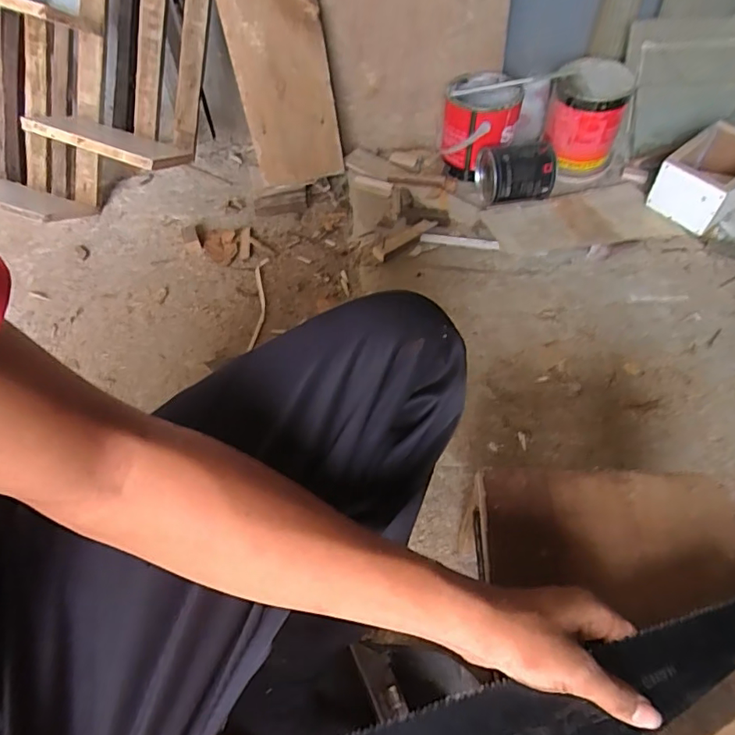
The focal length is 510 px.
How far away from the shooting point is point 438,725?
0.327m

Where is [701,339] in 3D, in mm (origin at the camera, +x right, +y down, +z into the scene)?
(534, -45, 822)

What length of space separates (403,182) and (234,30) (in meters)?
0.413

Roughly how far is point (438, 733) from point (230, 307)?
2.508 ft

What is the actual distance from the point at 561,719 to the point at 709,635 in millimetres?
121

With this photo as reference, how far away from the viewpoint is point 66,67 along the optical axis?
101.7cm

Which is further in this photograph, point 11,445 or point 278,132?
point 278,132

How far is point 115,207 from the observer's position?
1154mm

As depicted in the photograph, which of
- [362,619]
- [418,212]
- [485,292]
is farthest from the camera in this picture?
[418,212]

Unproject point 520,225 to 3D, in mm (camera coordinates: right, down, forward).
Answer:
(289, -269, 973)

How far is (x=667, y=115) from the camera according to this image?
105.4 cm

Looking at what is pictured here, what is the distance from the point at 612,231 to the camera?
0.966m

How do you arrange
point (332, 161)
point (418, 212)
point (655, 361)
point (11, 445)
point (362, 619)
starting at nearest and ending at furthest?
point (11, 445) < point (362, 619) < point (655, 361) < point (418, 212) < point (332, 161)

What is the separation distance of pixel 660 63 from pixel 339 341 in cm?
107.1

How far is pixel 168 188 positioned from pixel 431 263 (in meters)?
0.670

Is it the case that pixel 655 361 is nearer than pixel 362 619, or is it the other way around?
pixel 362 619

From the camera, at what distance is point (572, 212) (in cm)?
98.9

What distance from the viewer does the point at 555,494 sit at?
459mm

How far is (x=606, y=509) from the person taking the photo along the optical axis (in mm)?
451

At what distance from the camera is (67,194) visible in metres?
1.123

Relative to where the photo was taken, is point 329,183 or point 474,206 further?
point 329,183

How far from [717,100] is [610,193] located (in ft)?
0.849

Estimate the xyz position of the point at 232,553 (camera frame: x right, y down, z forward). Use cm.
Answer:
(-7.6, 10.4, 28.8)
